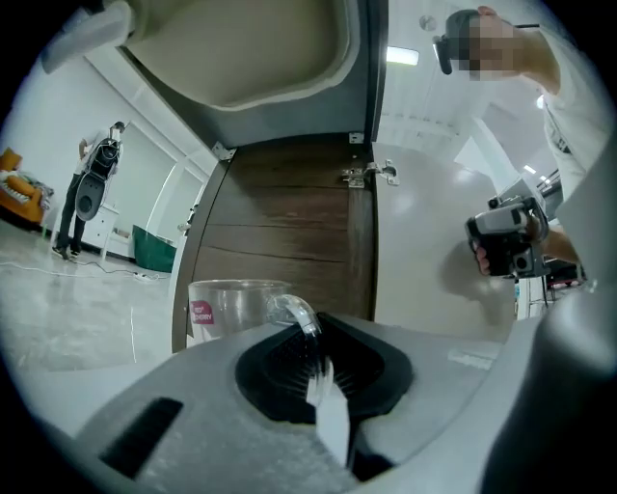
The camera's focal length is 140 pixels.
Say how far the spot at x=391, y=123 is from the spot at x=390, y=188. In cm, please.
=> Approximately 256.2 cm.
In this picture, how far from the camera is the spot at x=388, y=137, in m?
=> Approximately 2.146 m.
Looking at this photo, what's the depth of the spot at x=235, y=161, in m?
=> 0.365 m or so.
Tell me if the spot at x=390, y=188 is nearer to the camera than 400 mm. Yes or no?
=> yes
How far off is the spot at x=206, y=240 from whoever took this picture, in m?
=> It's 0.304 m away.
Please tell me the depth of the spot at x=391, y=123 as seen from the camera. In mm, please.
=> Roughly 1712 mm.
